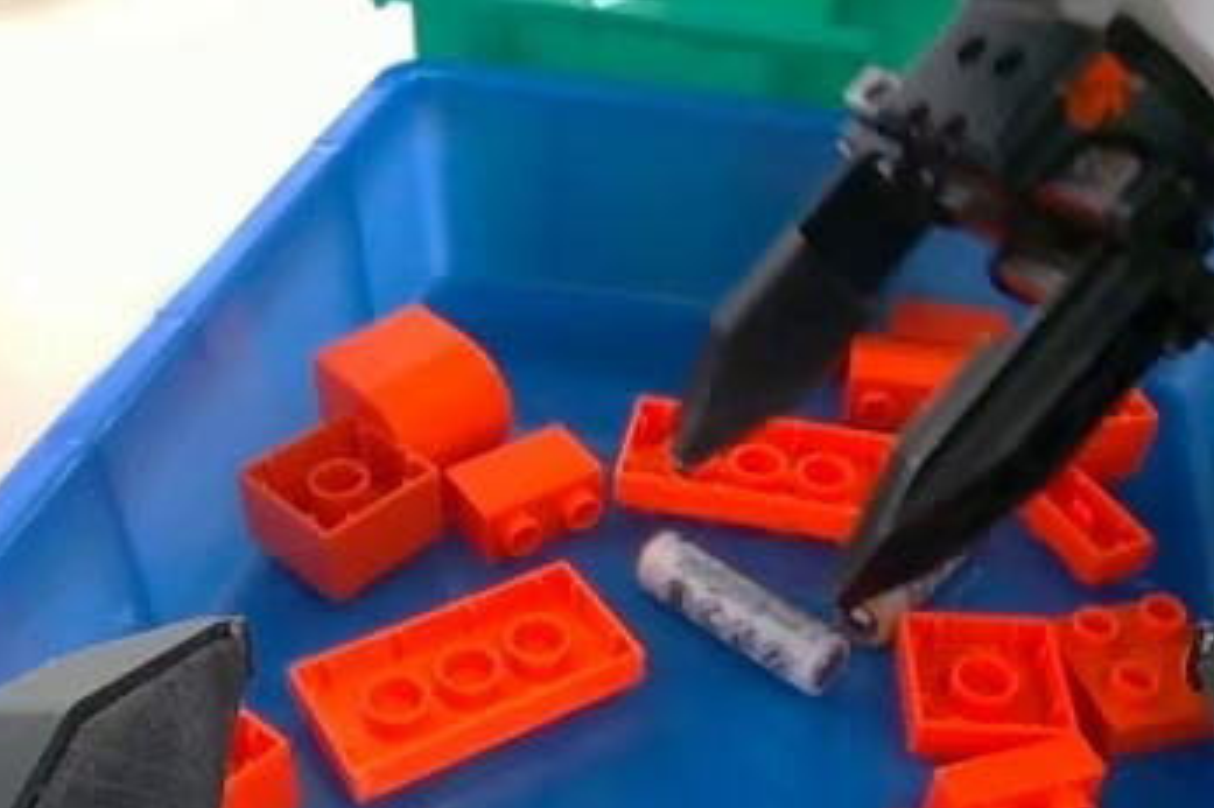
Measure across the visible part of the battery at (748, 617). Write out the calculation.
Actual size: about 4.7 cm
Opposite edges: (642, 553), (839, 673)
Apparent size = sqrt((839 - 642)^2 + (673 - 553)^2) = 231 px
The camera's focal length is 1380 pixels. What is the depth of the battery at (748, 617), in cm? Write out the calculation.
Distance from the camera = focal length * actual size / apparent size = 1380 * 4.7 / 231 = 28.1 cm
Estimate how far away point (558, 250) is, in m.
0.369
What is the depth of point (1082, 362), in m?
0.222
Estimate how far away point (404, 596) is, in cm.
28.4
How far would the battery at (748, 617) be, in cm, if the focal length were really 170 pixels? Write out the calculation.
Distance from the camera = focal length * actual size / apparent size = 170 * 4.7 / 231 = 3.5 cm
